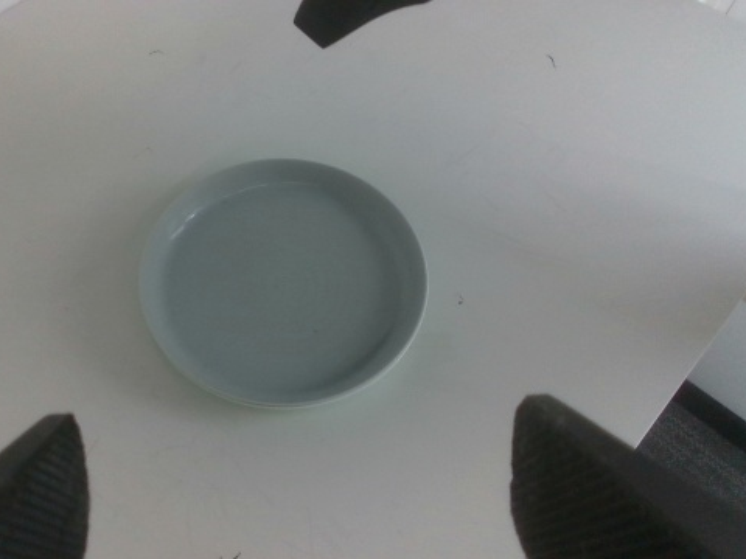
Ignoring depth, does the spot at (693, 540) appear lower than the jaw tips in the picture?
yes
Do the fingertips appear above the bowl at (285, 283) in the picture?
no
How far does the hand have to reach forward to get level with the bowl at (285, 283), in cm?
around 35.3 cm
